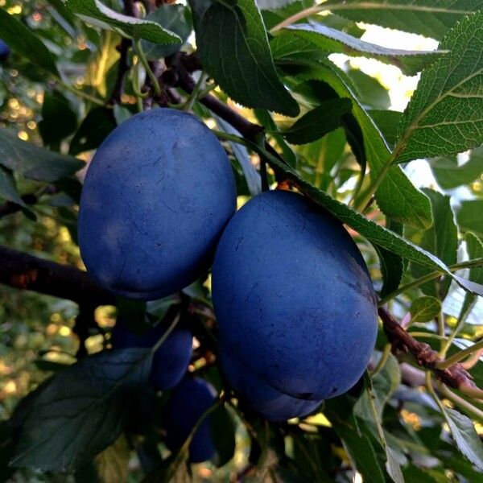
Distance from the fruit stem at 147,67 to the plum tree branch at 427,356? 10.2 cm.
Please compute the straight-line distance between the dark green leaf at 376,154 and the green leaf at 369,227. 3.2 cm.
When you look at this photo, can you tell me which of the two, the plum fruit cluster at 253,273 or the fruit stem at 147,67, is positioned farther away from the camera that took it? The fruit stem.
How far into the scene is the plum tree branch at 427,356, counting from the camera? 20.3 cm.
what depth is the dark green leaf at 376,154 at 20.2 cm.
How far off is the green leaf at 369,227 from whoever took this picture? 17.6 cm.
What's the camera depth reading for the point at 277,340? 18.0 cm.
